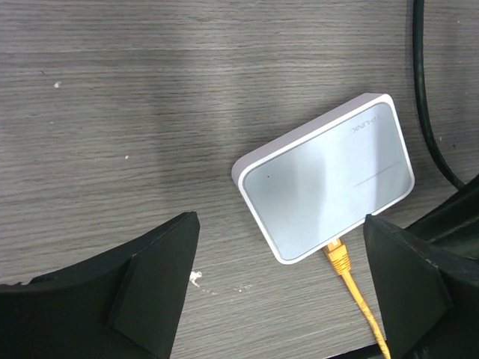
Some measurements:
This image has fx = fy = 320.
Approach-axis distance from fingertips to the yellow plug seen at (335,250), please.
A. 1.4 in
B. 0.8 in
B
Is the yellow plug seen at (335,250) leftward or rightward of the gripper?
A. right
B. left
A
